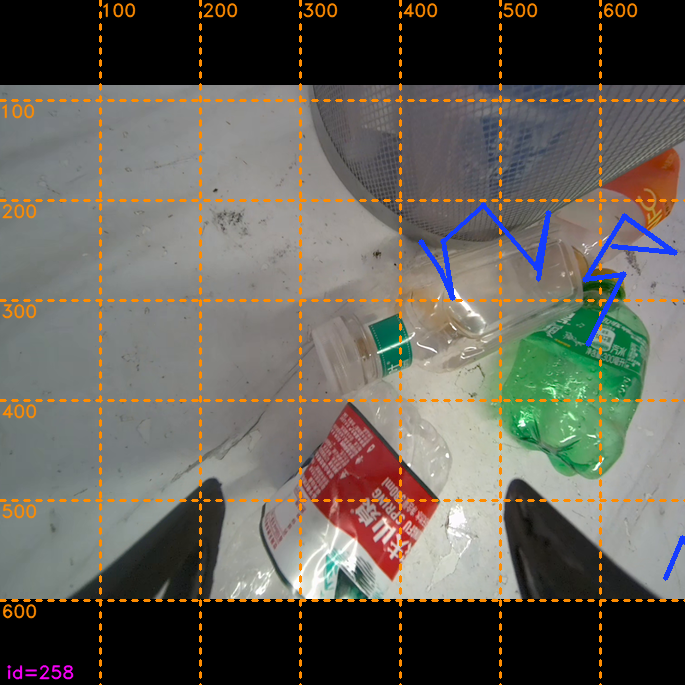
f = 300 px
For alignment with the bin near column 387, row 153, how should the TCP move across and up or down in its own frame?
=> right: 1.4 cm, up: 9.2 cm
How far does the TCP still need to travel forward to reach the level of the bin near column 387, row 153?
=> around 13.2 cm
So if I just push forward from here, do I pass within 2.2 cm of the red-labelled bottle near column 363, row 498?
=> nope
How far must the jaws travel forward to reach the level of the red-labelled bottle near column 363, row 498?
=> around 2.5 cm
